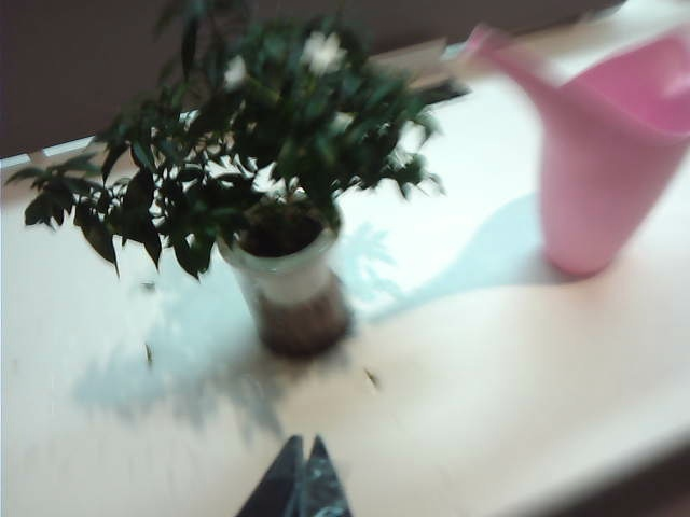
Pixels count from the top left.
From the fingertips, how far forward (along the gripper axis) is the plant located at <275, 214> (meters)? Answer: Approx. 0.333 m.
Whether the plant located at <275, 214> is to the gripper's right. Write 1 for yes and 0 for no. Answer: 0
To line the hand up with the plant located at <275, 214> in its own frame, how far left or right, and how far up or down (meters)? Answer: Left by 0.064 m / down by 0.096 m.
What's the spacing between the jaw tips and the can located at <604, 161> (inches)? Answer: Approximately 14.9 in.
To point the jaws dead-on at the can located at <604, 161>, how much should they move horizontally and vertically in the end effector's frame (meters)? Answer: Right by 0.204 m / down by 0.041 m.
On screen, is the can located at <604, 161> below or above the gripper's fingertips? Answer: Above.
